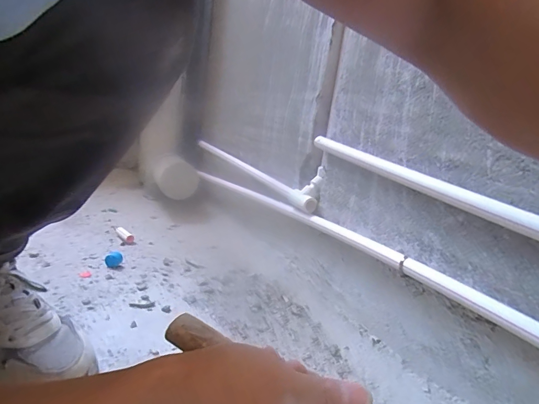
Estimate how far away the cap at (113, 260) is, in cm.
72.5
